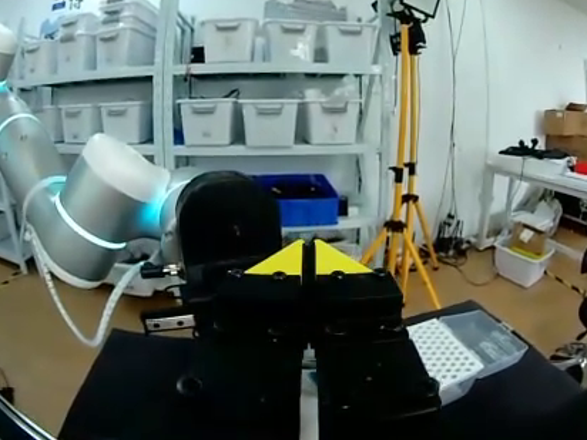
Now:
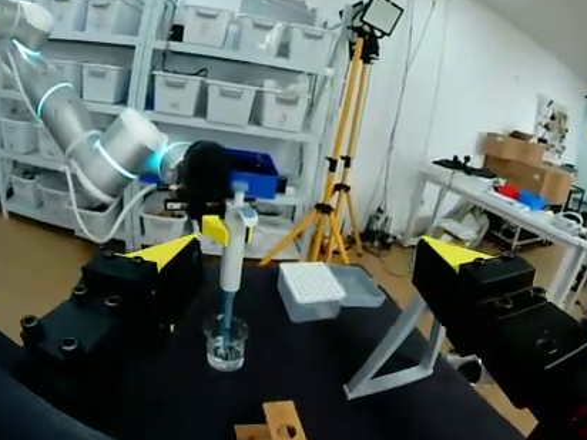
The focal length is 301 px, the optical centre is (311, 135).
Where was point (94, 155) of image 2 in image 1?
[54, 214]
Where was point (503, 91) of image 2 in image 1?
[551, 64]
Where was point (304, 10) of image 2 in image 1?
[332, 10]
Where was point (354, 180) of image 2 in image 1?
[420, 187]
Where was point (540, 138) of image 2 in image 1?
out of view
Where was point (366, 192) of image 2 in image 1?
[434, 198]
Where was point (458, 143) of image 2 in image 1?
[517, 127]
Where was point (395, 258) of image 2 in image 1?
[473, 265]
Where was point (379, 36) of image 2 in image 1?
[423, 20]
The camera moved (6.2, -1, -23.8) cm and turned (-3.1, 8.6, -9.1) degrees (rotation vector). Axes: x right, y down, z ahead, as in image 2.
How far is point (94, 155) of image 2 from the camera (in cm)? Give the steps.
In image 1: (54, 214)
Lens distortion: too large to triangulate
Estimated depth ≈ 41.4 cm
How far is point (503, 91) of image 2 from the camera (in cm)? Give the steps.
In image 1: (551, 64)
Lens distortion: too large to triangulate
Estimated depth ≈ 308.3 cm
